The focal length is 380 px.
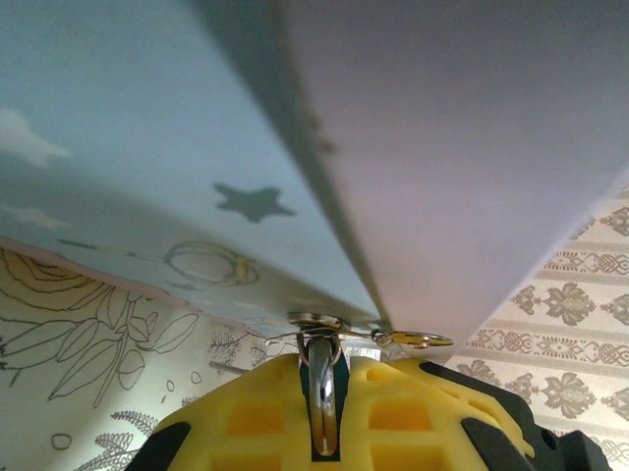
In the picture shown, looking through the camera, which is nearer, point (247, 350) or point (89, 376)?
point (89, 376)

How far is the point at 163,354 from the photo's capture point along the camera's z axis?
4.24 inches

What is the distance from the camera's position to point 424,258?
0.059 meters

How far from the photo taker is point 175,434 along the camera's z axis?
6.0cm

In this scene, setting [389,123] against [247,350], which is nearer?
[389,123]

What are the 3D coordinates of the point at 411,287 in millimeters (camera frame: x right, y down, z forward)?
(17, 9, 70)

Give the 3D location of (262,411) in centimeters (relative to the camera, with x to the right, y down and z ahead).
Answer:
(-1.0, 3.3, 7.2)

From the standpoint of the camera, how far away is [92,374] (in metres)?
0.085

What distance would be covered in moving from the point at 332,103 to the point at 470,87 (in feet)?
0.039

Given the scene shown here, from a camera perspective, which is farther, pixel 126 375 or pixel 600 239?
pixel 600 239

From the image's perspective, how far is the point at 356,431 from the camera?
61mm

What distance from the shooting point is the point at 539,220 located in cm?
4.9

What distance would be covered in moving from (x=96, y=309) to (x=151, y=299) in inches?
0.66

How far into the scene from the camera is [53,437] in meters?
0.077

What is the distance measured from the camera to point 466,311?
0.272 feet

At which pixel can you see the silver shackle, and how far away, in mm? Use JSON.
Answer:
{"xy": [322, 392], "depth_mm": 69}

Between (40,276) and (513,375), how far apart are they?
27.24 inches
